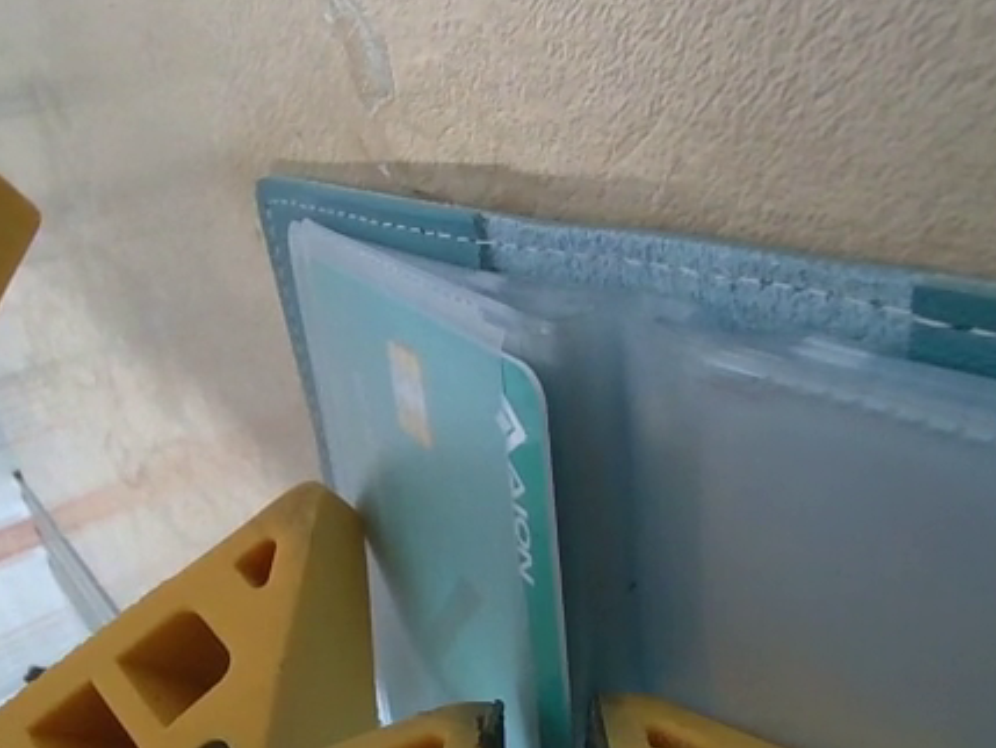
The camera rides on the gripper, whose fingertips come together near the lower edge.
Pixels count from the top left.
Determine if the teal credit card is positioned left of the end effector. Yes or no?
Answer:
yes
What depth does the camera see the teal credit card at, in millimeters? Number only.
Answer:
96
